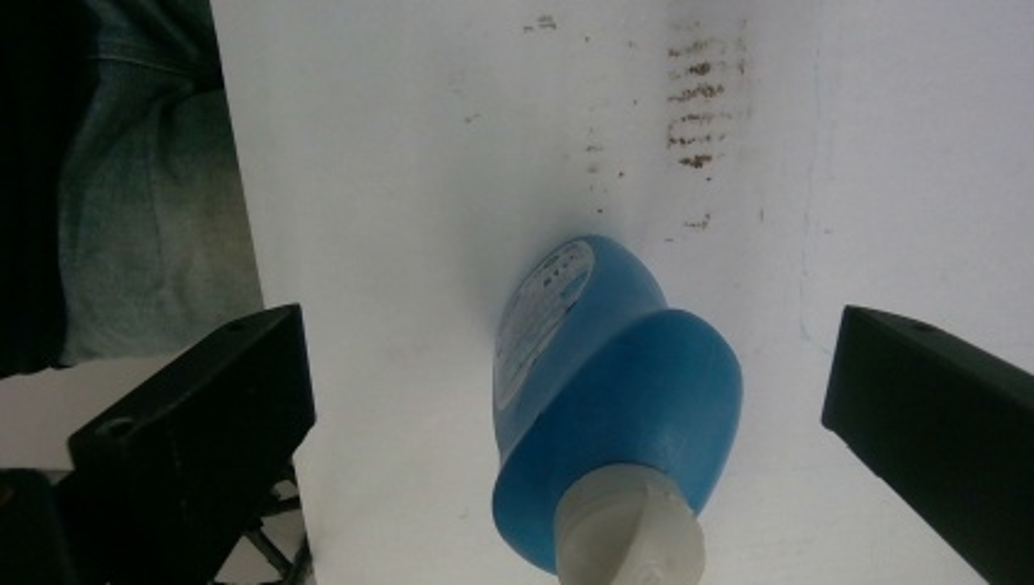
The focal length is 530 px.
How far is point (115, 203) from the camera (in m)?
0.359
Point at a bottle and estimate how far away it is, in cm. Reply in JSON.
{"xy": [615, 393], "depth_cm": 13.7}
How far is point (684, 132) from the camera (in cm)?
27.4
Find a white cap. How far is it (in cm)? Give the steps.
Pixel: (630, 535)
Opposite edges: (554, 525), (698, 525)
Span in pixels = 698 - 554 = 144 px
Actual span ≈ 3.1 cm
Distance from the camera = focal length × actual span / span in pixels = 530 × 3.1 / 144 = 11.4 cm
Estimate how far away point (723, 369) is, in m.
0.146
